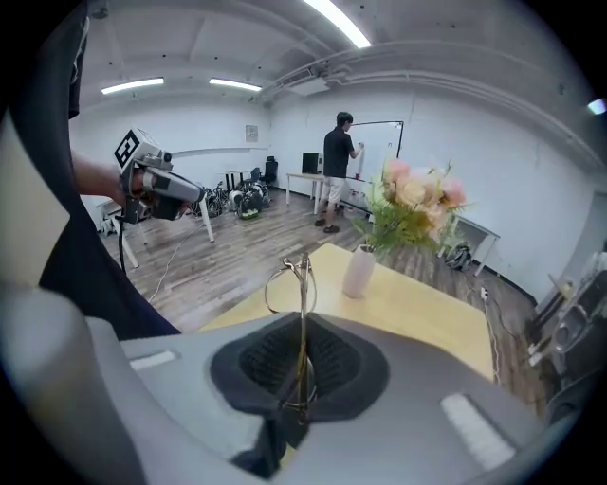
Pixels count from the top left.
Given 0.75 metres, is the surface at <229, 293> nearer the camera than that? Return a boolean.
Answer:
false
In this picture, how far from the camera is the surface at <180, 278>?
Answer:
about 1.22 metres
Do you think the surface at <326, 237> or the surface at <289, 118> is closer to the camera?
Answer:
the surface at <326, 237>
